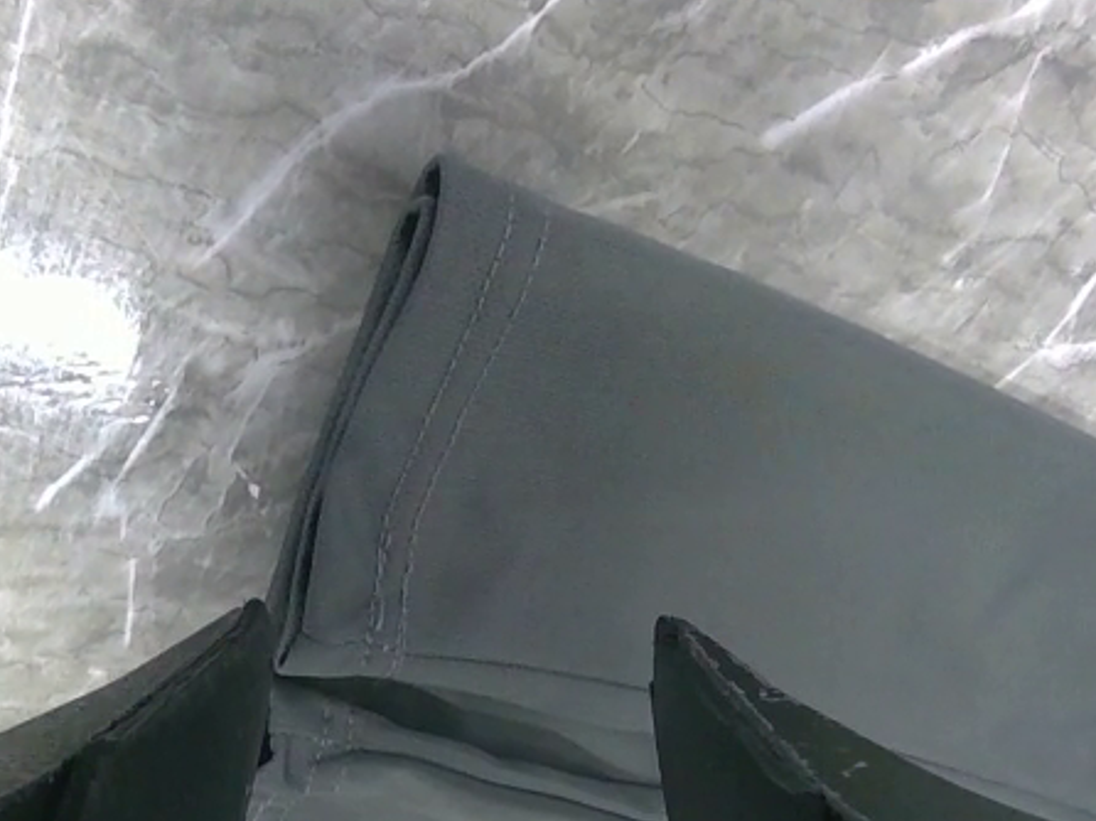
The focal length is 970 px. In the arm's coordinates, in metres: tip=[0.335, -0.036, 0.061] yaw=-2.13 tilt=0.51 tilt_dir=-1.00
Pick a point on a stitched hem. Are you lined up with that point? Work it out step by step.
Stitched hem: at (428, 416)
Going straight down, the gripper lands at: (416, 516)
Offset right in the picture ≈ 0.003 m
Offset up in the picture ≈ 0.021 m
Picture right, in the arm's axes = (cos(yaw), sin(yaw)) = (cos(-2.13), sin(-2.13)) = (-0.531, -0.848)
Picture up, in the arm's axes = (-sin(yaw), cos(yaw)) = (0.848, -0.531)
Move = offset right × picture right + offset up × picture up = 0.003 × (-0.531, -0.848) + 0.021 × (0.848, -0.531) = (0.016, -0.014) m
New position = tip + move = (0.335, -0.036) + (0.016, -0.014) = (0.351, -0.050) m
Distance to move = √(0.016² + (-0.014)²) = 0.021 m
Lined up (within 0.02 m)? 0.021 ≥ 0.02, so no
